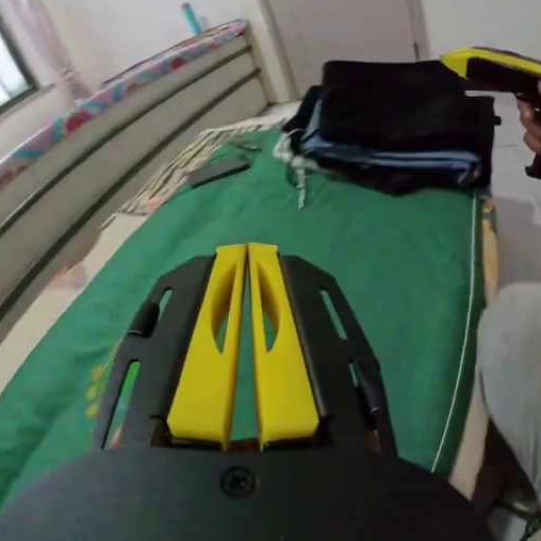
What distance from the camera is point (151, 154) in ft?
5.42

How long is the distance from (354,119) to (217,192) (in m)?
0.43

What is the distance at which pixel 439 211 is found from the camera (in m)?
0.57

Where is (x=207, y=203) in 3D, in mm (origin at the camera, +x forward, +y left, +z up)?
(826, 180, 189)

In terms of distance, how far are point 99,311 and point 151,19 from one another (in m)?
3.36

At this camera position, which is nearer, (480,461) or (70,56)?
(480,461)

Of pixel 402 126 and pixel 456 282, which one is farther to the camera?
pixel 402 126

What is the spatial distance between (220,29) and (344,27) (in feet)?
3.46

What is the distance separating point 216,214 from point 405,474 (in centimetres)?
78.3

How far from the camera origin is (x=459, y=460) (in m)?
0.30

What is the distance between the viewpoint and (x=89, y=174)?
132.1cm

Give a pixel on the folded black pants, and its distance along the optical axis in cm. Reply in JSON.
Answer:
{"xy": [393, 100], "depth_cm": 63.4}

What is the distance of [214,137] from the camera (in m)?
1.19

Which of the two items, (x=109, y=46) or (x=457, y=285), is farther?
(x=109, y=46)

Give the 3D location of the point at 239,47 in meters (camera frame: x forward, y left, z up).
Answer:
(2.170, 0.248, 1.947)

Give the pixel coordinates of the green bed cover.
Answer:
[330, 264]

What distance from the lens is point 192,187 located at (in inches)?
35.39

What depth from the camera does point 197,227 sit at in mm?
774

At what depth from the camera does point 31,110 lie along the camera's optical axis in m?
2.44
